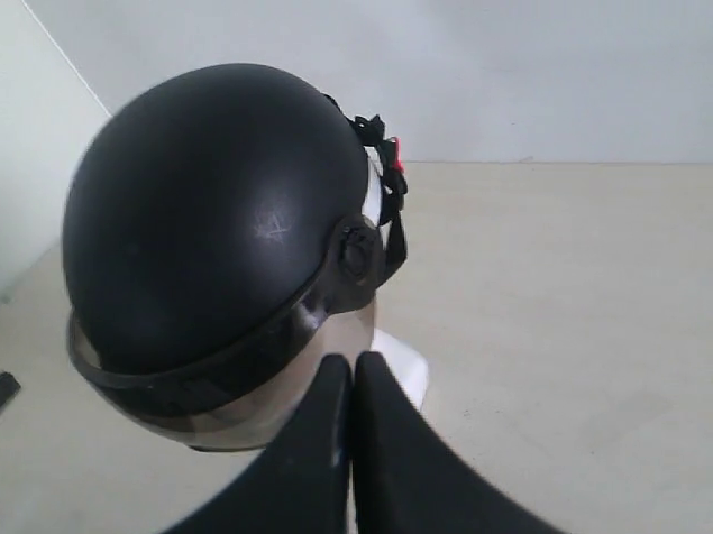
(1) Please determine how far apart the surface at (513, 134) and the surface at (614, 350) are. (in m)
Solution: 0.339 metres
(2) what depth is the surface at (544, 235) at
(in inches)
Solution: It's 27.7 inches away.
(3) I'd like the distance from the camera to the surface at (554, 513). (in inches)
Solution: The depth is 19.3 inches.
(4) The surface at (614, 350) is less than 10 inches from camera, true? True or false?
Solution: false
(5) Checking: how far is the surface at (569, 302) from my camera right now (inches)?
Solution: I'd say 24.6 inches.
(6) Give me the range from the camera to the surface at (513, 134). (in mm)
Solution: 771 millimetres or so.
